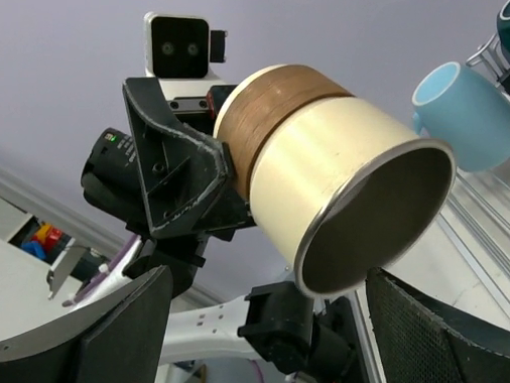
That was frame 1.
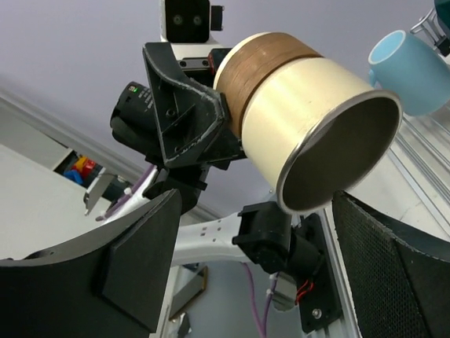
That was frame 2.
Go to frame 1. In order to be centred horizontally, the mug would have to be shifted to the left.
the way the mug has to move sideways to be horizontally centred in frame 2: left.
